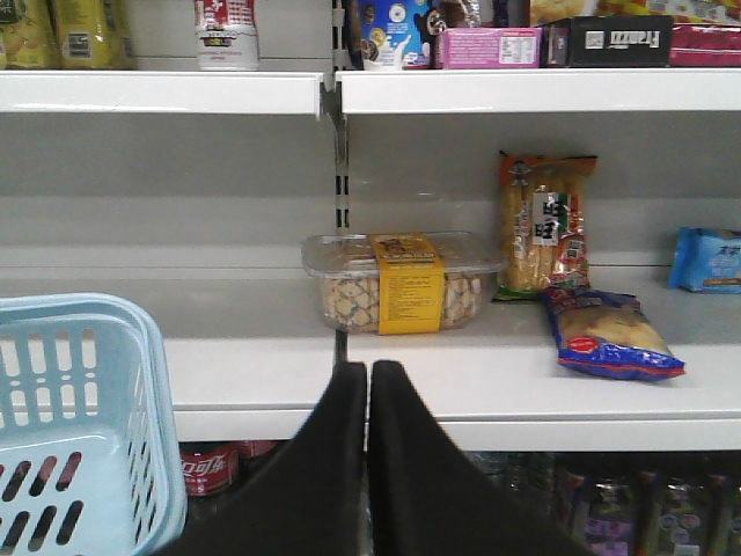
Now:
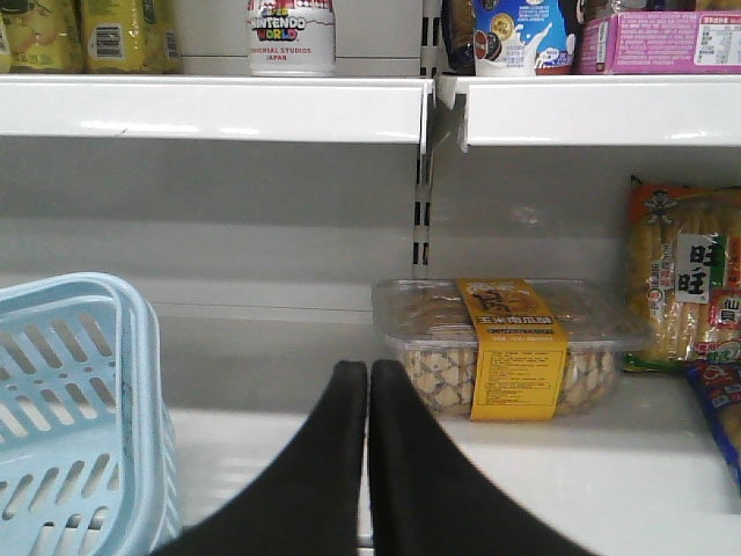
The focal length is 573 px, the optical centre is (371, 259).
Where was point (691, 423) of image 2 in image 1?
[539, 328]
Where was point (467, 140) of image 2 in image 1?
[344, 111]
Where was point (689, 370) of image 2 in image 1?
[543, 294]
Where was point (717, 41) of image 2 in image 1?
[512, 47]
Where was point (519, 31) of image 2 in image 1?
[388, 40]
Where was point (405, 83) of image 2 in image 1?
[305, 75]
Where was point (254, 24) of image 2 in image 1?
[200, 35]
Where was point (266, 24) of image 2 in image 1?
[209, 35]
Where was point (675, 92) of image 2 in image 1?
[466, 79]
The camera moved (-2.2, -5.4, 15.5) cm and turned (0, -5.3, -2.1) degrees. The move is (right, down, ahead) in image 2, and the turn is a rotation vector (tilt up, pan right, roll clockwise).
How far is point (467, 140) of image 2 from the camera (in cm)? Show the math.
Match in image 1: (344, 111)
Lens distortion: small
Without the rotation = (344, 111) rotated by (0, 5.3, 2.1) degrees = (402, 111)
Shift in x = 402 - 467 = -65 px
Pixels from centre = 402 - 371 = 31 px
Depth = (focal length * move right - pixels from centre * move ahead) / shift = (573 * (-2.2) - 31 * 15.5) / (-65) = (-1260.6 - 480.5) / (-65) = -1741.1 / (-65) = 26.8 cm
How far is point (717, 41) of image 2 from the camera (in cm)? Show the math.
Match in image 1: (512, 47)
Lens distortion: small
Without the rotation = (512, 47) rotated by (0, 5.3, 2.1) degrees = (578, 47)
Shift in x = 578 - 717 = -139 px
Pixels from centre = 578 - 371 = 207 px
Depth = (focal length * move right - pixels from centre * move ahead) / shift = (573 * (-2.2) - 207 * 15.5) / (-139) = (-1260.6 - 3208.5) / (-139) = -4469.1 / (-139) = 32.2 cm
